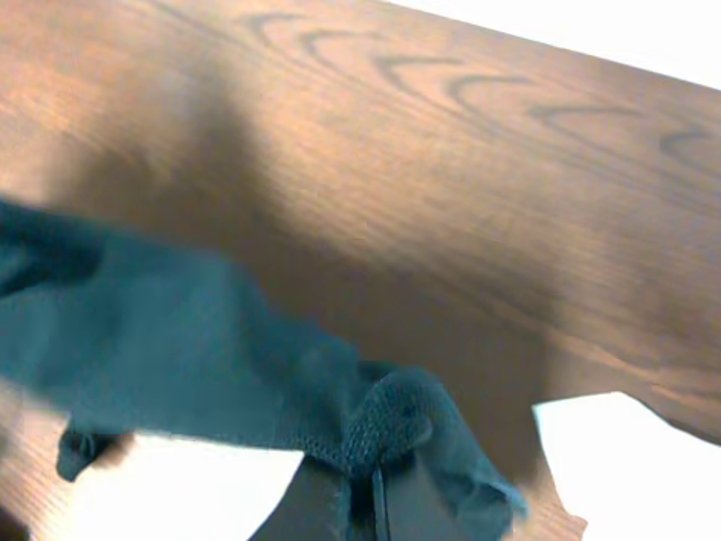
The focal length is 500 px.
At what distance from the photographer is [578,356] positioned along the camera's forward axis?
0.458 metres

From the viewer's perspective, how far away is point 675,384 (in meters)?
0.439

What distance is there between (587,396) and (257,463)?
307 mm

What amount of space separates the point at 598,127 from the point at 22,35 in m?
0.793

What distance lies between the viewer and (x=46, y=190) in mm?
604

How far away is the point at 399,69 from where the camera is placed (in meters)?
0.602

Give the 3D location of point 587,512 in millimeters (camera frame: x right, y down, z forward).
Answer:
(186, 199, 405)

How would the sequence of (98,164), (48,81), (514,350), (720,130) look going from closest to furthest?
1. (514,350)
2. (720,130)
3. (98,164)
4. (48,81)

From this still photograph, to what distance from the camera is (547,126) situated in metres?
0.548

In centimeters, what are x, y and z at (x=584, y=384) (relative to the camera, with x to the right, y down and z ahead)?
(20.3, 10.3, 44.9)

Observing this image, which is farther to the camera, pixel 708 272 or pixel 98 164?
pixel 98 164

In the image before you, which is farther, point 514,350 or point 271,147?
point 271,147

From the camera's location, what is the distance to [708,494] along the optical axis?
1.318ft

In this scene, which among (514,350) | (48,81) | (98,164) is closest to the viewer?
(514,350)

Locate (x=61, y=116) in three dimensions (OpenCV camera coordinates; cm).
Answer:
(-39.1, -20.1, 64.4)

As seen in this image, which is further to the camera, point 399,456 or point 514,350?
point 514,350

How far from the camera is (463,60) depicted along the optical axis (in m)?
0.594

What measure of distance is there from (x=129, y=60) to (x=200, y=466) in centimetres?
53.6

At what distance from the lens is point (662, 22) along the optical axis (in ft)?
1.640

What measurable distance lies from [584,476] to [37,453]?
515mm

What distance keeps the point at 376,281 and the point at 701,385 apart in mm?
309

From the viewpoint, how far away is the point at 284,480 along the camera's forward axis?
45.2 centimetres

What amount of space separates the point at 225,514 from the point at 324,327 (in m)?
0.191
